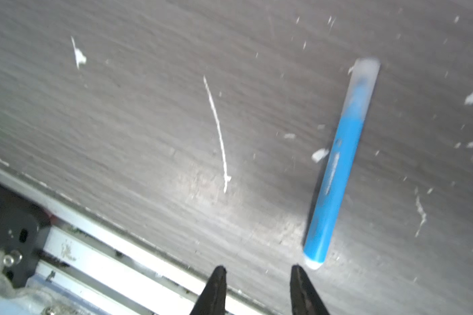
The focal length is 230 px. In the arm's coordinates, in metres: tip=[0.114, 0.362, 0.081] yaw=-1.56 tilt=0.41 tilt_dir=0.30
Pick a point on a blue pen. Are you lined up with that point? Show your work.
Blue pen: at (340, 163)
Spot straight below the gripper: (276, 216)
Error right in the picture ≈ 0.040 m
Error up in the picture ≈ 0.040 m
Picture right, in the arm's axes = (cos(yaw), sin(yaw)) = (cos(-1.56), sin(-1.56)) = (0.011, -1.000)
Picture up, in the arm's axes = (-sin(yaw), cos(yaw)) = (1.000, 0.011)
Move = error right * picture right + error up * picture up = 0.040 * (0.011, -1.000) + 0.040 * (1.000, 0.011) = (0.040, -0.040) m
Goal = tip + move = (0.114, 0.362) + (0.040, -0.040) = (0.154, 0.322) m
Length of the move = sqrt(0.040^2 + (-0.040)^2) = 0.057 m
Lined up (within 0.02 m)? 0.057 >= 0.02, so no
